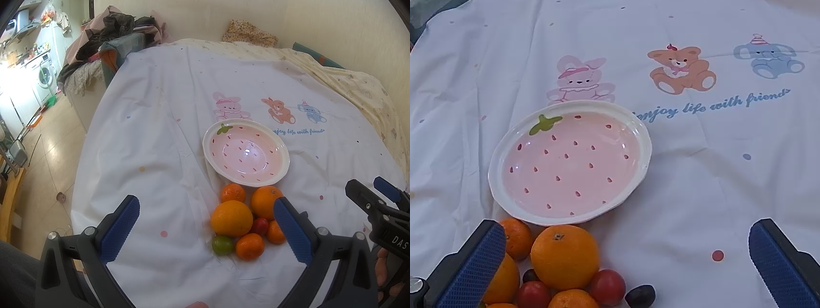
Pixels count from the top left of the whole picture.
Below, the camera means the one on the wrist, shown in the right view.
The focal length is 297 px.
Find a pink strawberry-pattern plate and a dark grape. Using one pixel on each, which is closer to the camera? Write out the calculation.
Pink strawberry-pattern plate: at (639, 136), depth ≈ 35.7 cm
Dark grape: at (640, 297), depth ≈ 21.4 cm
Depths: 21.4 < 35.7
Closer: dark grape
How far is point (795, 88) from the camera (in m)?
0.391
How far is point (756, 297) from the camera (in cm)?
20.2
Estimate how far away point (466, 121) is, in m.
0.417
